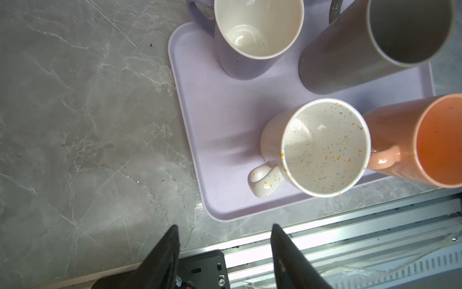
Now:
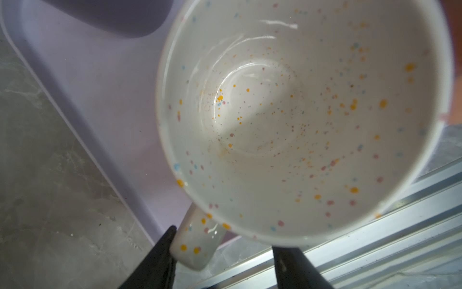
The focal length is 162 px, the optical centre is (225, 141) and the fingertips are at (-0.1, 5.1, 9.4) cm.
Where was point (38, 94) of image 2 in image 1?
[162, 84]
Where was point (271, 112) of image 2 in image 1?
[294, 148]
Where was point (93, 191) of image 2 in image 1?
[168, 156]
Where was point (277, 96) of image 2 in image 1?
[299, 141]
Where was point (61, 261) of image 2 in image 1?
[119, 199]
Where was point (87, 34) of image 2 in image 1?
[210, 66]
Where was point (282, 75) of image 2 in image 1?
[305, 132]
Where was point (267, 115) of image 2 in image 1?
[292, 148]
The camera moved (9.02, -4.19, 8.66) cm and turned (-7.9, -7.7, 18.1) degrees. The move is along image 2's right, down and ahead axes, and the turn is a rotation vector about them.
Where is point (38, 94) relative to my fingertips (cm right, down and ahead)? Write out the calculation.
In image 1: (162, 84)
Lens distortion: small
Without the rotation = (162, 84) rotated by (7.9, 7.7, -18.1) degrees = (165, 81)
Disparity in x = 165 - 38 = 127 px
Pixels from centre = 165 - 225 = -60 px
Depth = (focal length * move right - pixels from centre * move ahead) / disparity = (162 * 9.02 - (-60) * 8.66) / 127 = (1461.24 - (-519.6)) / 127 = 1980.84 / 127 = 15.6 cm
Right of the camera: about -18.0 cm
Down from the camera: about -4.3 cm
Offset = (right, down, depth) - fingertips = (-18.0, -4.3, 15.6) - (-0.1, 5.1, 9.4) = (-17.9, -9.4, 6.2) cm
Between the fingers? no
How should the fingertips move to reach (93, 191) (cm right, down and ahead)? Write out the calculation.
In image 1: (168, 156)
Lens distortion: small
Without the rotation = (168, 156) rotated by (7.9, 7.7, -18.1) degrees = (195, 147)
Disparity in x = 195 - 93 = 102 px
Pixels from centre = 195 - 225 = -30 px
Depth = (focal length * move right - pixels from centre * move ahead) / disparity = (162 * 9.02 - (-30) * 8.66) / 102 = (1461.24 - (-259.8)) / 102 = 1721.04 / 102 = 16.9 cm
Right of the camera: about -13.8 cm
Down from the camera: about 4.9 cm
Offset = (right, down, depth) - fingertips = (-13.8, 4.9, 16.9) - (-0.1, 5.1, 9.4) = (-13.7, -0.2, 7.5) cm
Between the fingers? no
